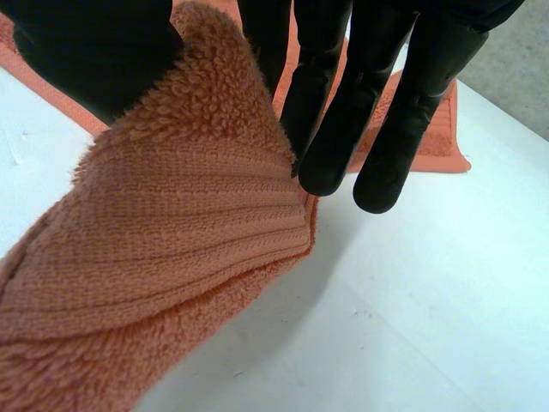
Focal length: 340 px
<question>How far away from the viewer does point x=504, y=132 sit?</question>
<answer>48.0 centimetres</answer>
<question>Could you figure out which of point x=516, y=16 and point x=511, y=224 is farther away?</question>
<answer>point x=516, y=16</answer>
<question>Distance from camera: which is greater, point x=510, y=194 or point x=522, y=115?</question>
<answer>point x=522, y=115</answer>
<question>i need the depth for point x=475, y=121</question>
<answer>46.9 centimetres</answer>
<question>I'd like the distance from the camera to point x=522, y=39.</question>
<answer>50.4 centimetres</answer>
